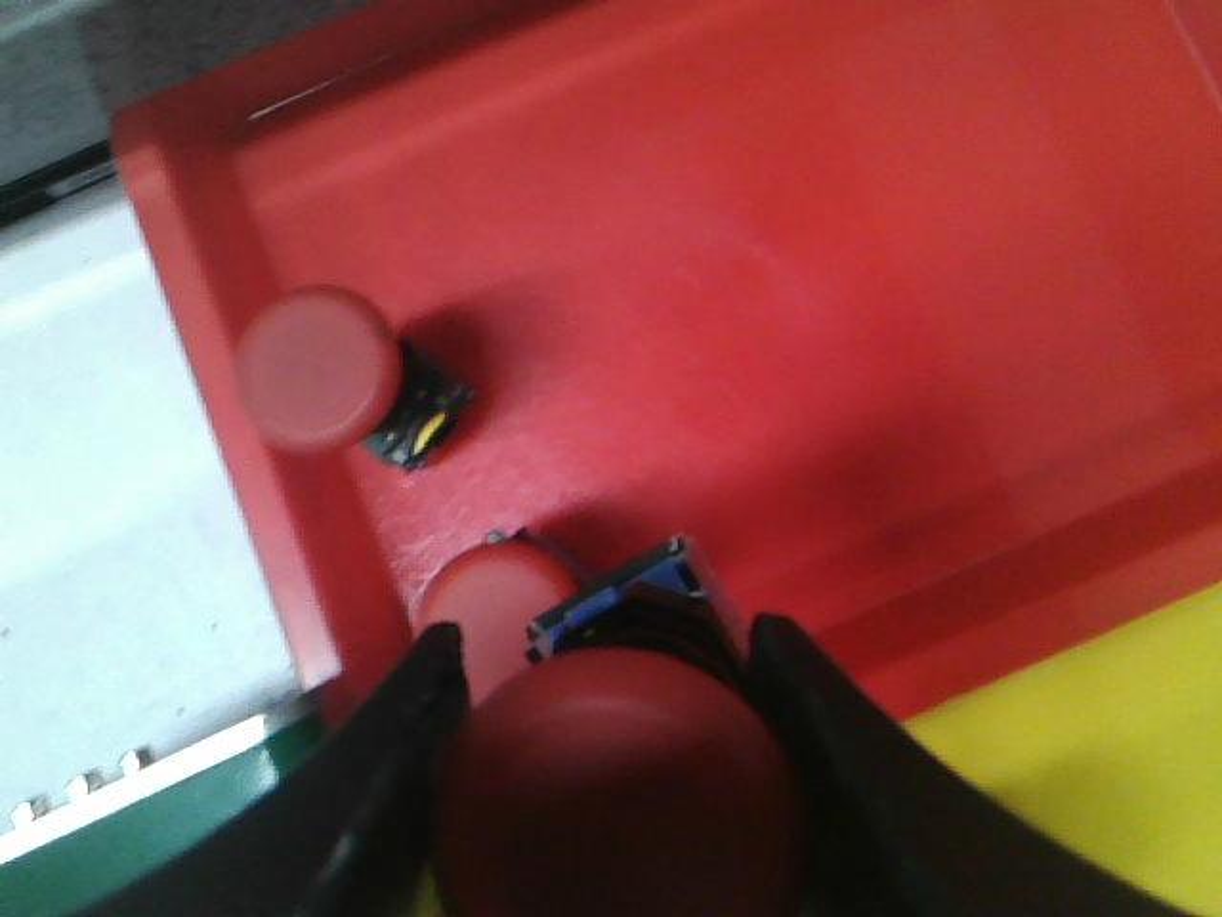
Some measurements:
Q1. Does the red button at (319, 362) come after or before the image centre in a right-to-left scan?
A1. After.

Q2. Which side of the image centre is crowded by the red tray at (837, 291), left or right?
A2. Right.

